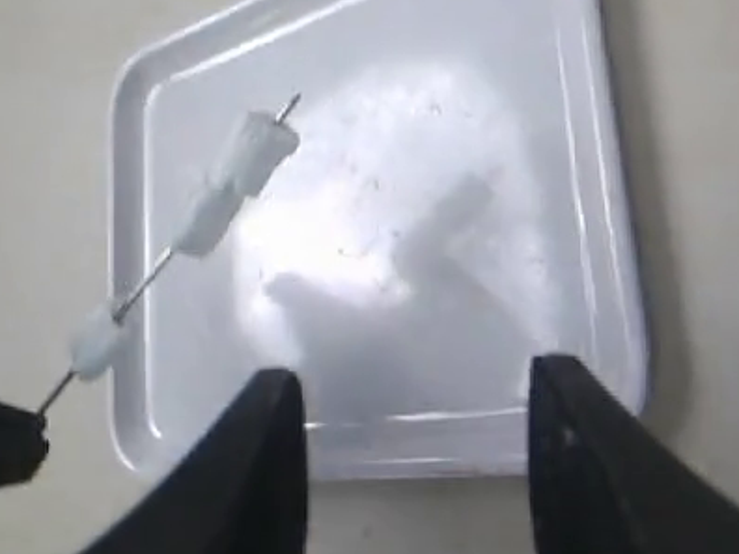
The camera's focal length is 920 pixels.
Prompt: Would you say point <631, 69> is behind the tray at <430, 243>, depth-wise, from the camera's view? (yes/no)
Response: no

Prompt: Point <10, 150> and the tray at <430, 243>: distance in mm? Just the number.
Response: 330

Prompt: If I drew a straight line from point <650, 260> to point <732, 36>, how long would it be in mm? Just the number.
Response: 70

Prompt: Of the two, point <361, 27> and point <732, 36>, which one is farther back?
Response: point <361, 27>

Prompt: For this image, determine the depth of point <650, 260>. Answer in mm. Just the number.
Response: 272

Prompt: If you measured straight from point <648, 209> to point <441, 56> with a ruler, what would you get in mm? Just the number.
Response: 102

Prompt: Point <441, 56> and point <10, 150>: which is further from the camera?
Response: point <10, 150>

